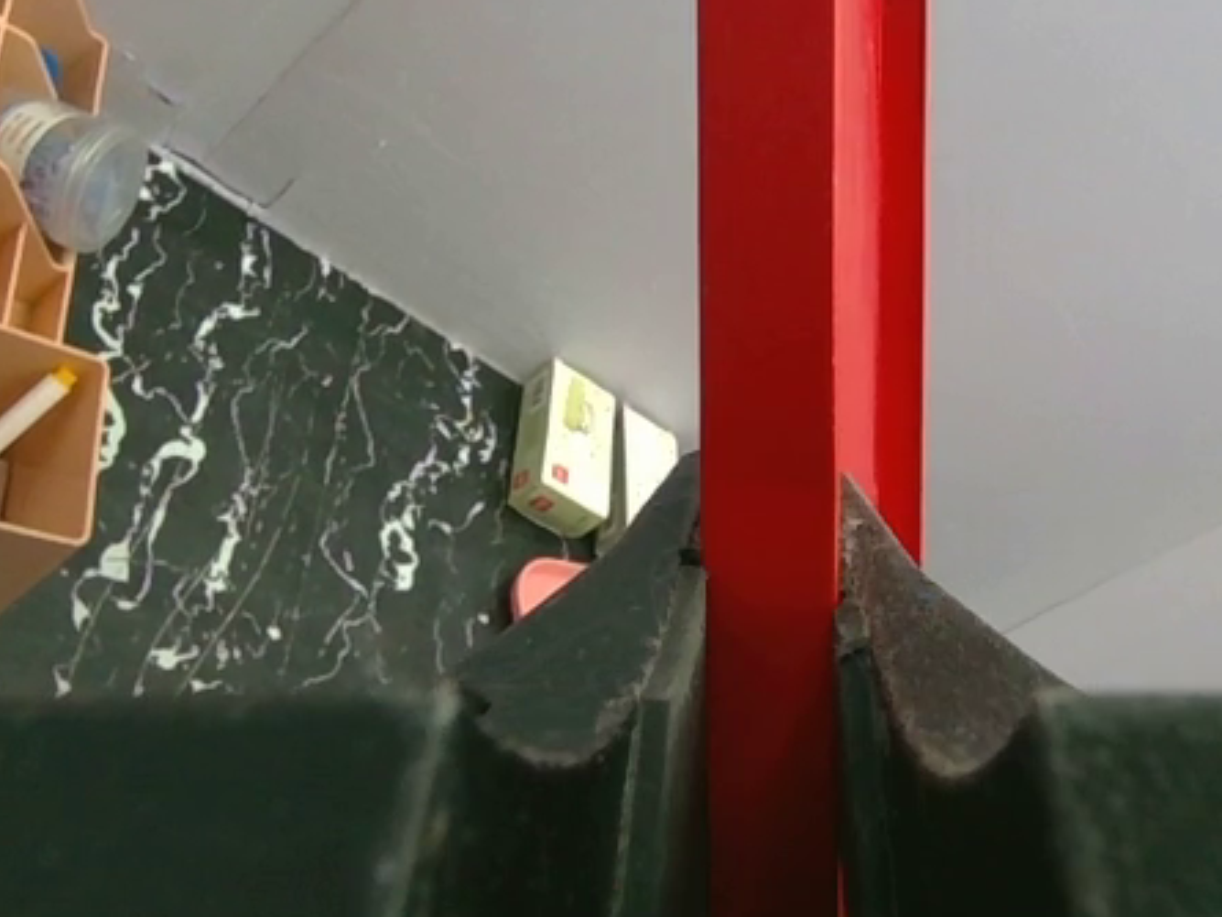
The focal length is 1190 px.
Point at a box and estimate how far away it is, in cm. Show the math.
Position in the image: (564, 465)
Endpoints: (519, 443), (614, 455)
Apparent size = √((614 − 519)² + (455 − 443)²) = 96 px
Real size ≈ 6.4 cm
Distance = focal length × real size ÷ apparent size = 1190 × 6.4 ÷ 96 = 79.3 cm
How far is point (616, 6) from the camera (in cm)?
65.1
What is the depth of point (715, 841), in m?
0.102
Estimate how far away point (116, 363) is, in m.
0.575
